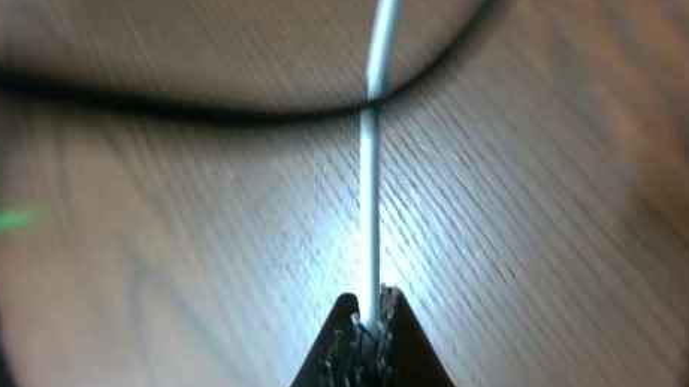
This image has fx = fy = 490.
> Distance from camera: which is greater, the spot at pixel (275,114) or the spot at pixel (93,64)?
the spot at pixel (93,64)
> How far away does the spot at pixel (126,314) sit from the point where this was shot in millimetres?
around 275 mm
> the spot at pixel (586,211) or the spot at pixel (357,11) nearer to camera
the spot at pixel (586,211)
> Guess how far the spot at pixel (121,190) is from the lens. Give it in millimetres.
around 270 mm
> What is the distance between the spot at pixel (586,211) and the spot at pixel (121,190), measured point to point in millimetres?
around 232 mm
